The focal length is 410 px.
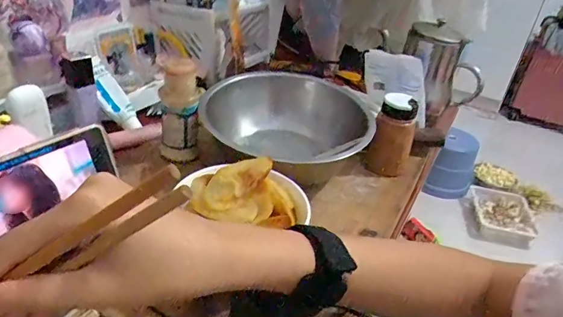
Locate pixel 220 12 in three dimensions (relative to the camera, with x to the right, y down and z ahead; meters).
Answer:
(-0.114, -0.273, 0.763)

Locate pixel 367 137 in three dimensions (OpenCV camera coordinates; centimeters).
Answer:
(9.9, -2.4, 46.9)

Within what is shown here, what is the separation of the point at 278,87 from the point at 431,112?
1.122 ft

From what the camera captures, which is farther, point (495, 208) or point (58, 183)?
point (495, 208)

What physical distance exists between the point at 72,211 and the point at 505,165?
84.16 inches

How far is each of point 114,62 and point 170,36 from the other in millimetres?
131

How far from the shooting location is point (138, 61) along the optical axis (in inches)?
29.51

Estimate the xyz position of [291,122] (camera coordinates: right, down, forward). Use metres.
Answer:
(0.014, -0.052, 0.585)

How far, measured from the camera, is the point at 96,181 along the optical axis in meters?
0.207

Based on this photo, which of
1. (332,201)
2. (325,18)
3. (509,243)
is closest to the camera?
(332,201)

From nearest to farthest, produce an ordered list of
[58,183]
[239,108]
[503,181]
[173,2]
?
1. [58,183]
2. [239,108]
3. [173,2]
4. [503,181]

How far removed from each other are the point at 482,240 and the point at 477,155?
40.0cm

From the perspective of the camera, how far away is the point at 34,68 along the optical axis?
1.815 ft

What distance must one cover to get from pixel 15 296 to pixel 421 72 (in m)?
0.576

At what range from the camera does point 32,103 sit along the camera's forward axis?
519 mm

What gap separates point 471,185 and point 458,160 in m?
0.138

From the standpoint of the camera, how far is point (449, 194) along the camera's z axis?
1.907 metres

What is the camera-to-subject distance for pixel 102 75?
2.044 feet

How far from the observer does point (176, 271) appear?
0.715ft

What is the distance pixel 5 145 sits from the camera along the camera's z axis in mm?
385

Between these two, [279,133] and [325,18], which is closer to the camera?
[279,133]

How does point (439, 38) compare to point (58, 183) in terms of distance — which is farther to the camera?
point (439, 38)

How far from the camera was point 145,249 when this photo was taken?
20.6cm
